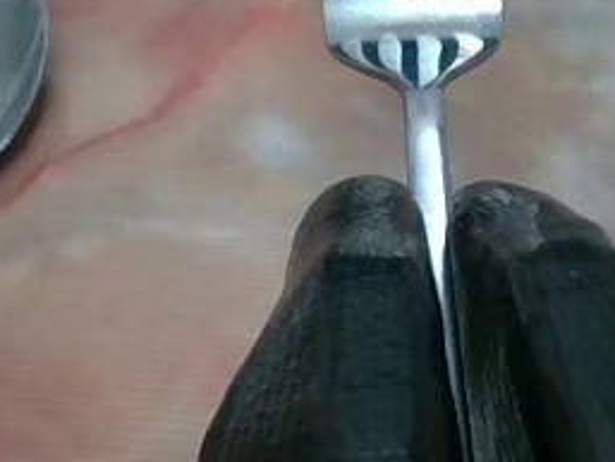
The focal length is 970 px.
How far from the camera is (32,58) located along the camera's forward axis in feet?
0.467

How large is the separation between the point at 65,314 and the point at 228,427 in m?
0.051

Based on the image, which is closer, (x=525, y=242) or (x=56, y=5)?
(x=525, y=242)

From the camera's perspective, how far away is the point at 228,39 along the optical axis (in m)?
0.160

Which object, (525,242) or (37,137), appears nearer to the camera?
(525,242)

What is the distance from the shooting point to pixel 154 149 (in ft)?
0.471

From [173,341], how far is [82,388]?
0.042 feet

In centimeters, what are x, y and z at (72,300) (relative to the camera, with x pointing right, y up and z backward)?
(-3.1, -0.9, -12.6)

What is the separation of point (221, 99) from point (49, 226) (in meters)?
0.034

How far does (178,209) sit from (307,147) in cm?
2.1

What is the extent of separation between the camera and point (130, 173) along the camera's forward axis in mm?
140

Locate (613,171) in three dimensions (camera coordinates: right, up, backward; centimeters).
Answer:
(4.4, 0.9, -14.1)

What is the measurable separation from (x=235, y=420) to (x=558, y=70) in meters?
0.098

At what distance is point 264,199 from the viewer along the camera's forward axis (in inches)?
5.34

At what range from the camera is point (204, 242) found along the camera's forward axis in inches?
5.18

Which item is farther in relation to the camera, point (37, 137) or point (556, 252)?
point (37, 137)

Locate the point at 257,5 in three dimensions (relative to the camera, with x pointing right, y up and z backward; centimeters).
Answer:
(-0.9, 3.8, -16.7)

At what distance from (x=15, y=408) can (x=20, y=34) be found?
0.057 metres

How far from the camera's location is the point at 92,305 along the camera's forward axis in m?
0.125

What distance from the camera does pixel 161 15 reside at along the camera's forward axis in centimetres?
16.6

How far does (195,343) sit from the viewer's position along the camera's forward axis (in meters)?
0.121
